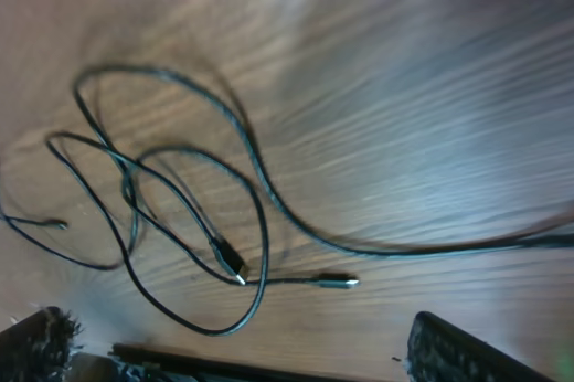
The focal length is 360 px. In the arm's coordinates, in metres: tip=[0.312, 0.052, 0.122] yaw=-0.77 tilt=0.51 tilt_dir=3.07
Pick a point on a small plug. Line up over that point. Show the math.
Small plug: at (230, 260)
Where the gripper would land: (347, 104)
Error right in the picture ≈ -0.070 m
Error up in the picture ≈ -0.162 m
Picture right, in the arm's axes = (cos(yaw), sin(yaw)) = (cos(-0.77), sin(-0.77)) = (0.718, -0.696)
Picture up, in the arm's axes = (-sin(yaw), cos(yaw)) = (0.696, 0.718)
Move = error right × picture right + error up × picture up = -0.070 × (0.718, -0.696) + (-0.162) × (0.696, 0.718) = (-0.163, -0.068) m
Goal = tip + move = (0.312, 0.052) + (-0.163, -0.068) = (0.149, -0.016) m
Distance to move = √((-0.163)² + (-0.068)²) = 0.177 m
Lined up already (within 0.02 m)? 0.177 ≥ 0.02, so no
